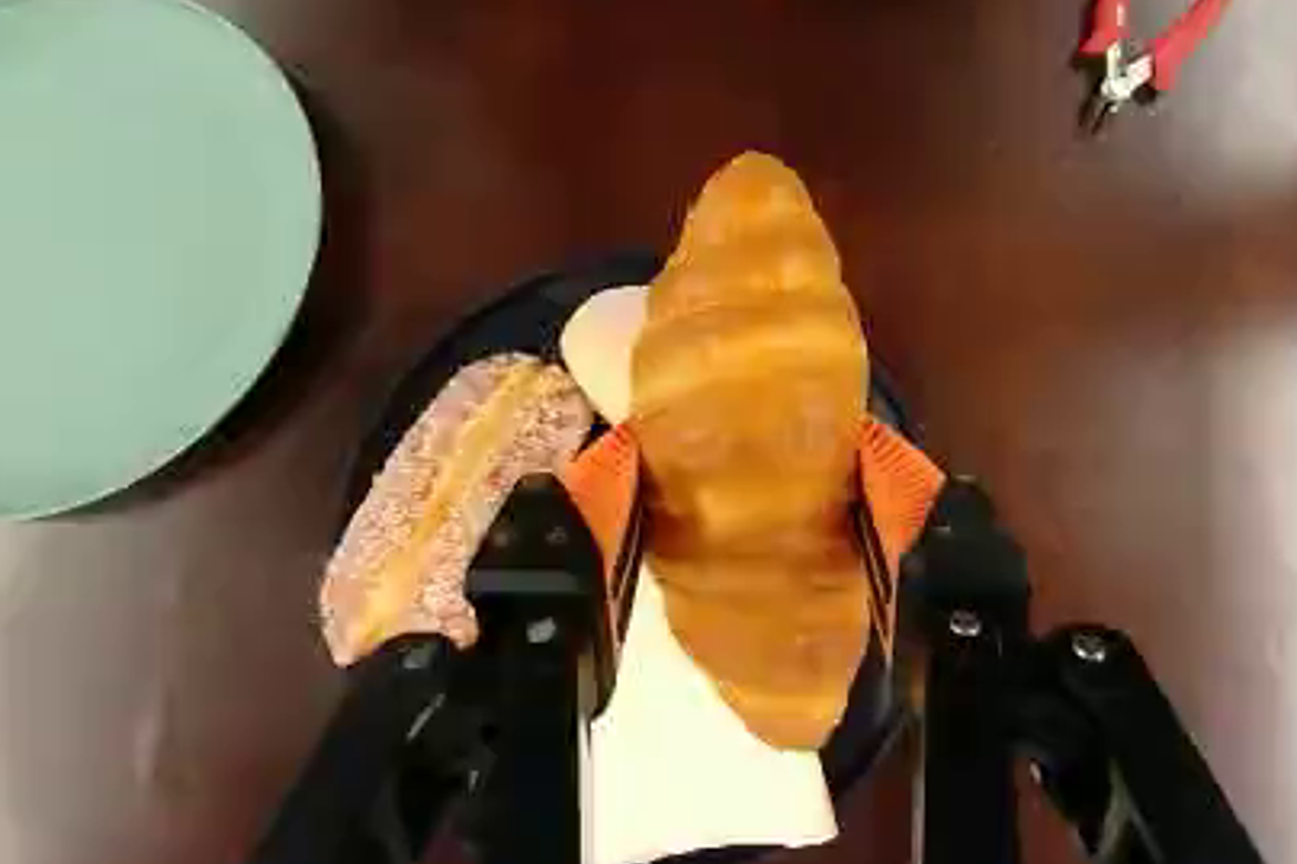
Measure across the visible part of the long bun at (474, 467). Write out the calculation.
Physical size: about 12.6 cm
Endpoints: (370, 653), (537, 356)
Size in the image = sqrt((537 - 370)^2 + (653 - 356)^2) = 341 px
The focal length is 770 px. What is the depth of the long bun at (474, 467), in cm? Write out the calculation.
Distance from the camera = focal length * physical size / size in the image = 770 * 12.6 / 341 = 28.5 cm
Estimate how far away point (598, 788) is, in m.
0.280
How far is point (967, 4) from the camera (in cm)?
40.9
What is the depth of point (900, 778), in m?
0.325
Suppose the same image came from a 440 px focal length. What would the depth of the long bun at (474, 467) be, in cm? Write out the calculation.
Distance from the camera = focal length * physical size / size in the image = 440 * 12.6 / 341 = 16.3 cm
